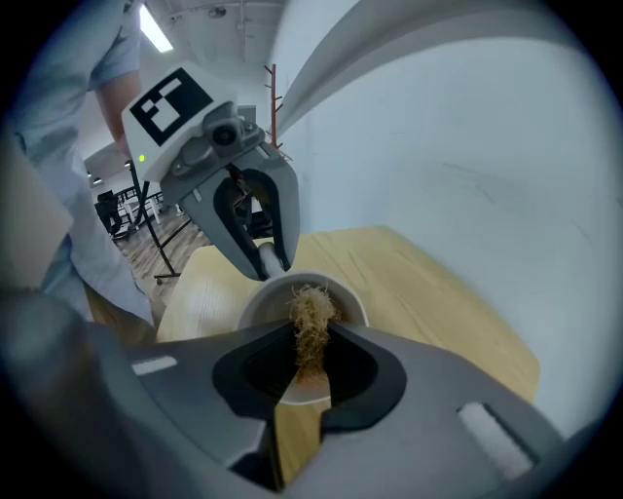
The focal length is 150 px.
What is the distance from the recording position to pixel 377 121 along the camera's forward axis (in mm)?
402

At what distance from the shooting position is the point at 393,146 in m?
0.382

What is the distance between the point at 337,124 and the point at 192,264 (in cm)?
84.4

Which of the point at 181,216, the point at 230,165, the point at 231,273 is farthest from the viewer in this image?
the point at 181,216

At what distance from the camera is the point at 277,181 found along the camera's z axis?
4.53 inches

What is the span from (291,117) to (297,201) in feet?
5.717

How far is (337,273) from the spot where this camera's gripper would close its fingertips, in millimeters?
192

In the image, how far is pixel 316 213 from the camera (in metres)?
1.124

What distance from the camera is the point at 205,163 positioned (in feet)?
0.304

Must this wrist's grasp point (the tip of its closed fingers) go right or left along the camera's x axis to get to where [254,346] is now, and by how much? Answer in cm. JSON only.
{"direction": "left", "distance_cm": 2.0}

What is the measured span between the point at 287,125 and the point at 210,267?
1842 millimetres

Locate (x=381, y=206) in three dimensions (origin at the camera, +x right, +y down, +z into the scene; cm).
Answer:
(25.2, -15.3, 50.6)

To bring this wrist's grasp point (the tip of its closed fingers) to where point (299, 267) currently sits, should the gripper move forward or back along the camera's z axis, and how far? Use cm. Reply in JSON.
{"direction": "forward", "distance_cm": 19.7}

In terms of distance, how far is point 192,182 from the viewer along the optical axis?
0.095 meters

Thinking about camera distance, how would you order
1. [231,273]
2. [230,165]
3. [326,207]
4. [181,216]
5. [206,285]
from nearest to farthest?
[230,165] → [206,285] → [231,273] → [326,207] → [181,216]

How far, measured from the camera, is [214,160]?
0.314ft

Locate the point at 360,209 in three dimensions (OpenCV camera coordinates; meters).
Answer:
(0.210, -0.169, 0.621)

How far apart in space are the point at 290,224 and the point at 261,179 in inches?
1.88

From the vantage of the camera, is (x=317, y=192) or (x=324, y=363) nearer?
(x=324, y=363)

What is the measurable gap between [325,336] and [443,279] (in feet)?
1.159

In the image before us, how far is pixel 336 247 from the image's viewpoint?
373 mm

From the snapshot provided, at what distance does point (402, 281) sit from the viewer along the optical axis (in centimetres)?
27.3

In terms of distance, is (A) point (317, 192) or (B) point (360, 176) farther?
(A) point (317, 192)

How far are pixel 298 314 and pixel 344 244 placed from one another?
31.2 centimetres

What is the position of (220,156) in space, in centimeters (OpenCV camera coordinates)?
(-7.6, -7.4, 9.7)

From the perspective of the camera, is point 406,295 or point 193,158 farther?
point 406,295

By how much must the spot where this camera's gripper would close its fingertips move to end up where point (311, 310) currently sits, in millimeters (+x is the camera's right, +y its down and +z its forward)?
(5, -10, -11)
